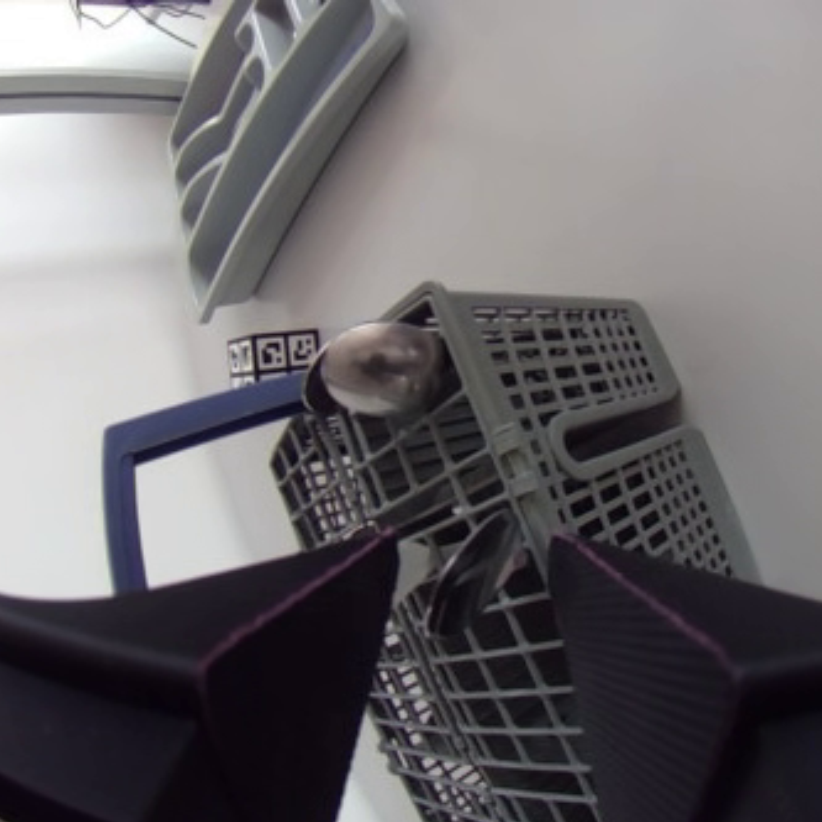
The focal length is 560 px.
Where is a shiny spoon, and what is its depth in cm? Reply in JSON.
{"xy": [371, 371], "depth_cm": 15.1}
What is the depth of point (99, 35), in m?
0.890
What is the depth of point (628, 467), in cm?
18.1
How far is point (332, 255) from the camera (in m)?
0.415
